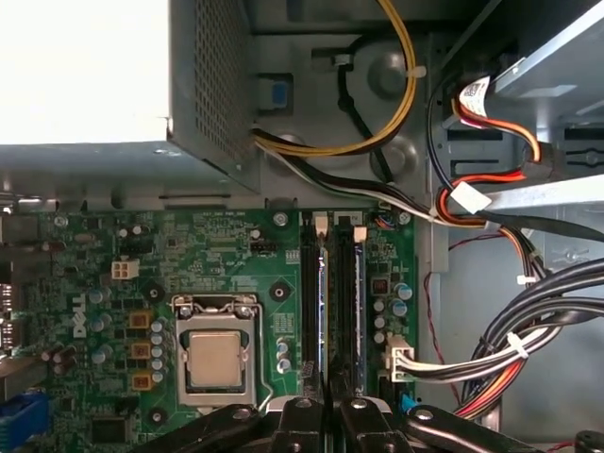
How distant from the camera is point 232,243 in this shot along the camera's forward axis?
221 mm

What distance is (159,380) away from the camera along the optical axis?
8.44 inches

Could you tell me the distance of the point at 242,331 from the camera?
8.56 inches

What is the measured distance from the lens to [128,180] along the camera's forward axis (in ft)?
0.508

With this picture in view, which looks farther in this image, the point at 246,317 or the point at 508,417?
the point at 508,417

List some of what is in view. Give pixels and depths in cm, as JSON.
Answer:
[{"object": "processor socket", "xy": [216, 359], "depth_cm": 21.5}, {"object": "motherboard", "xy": [237, 265], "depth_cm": 22.1}]

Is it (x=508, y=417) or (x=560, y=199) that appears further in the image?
(x=508, y=417)

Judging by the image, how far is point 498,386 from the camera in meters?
0.169

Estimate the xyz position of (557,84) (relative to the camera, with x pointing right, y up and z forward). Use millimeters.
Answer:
(104, 60, 150)

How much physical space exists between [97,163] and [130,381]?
165 mm

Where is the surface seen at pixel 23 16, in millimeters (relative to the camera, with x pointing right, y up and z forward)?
(-59, 46, 79)

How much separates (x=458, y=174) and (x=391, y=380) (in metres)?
0.126

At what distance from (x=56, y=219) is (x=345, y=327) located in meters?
0.182

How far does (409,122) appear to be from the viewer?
0.752ft

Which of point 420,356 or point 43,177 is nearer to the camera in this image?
point 43,177

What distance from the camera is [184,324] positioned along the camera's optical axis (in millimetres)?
216

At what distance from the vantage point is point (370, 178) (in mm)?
227

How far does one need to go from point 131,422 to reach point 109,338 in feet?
0.172
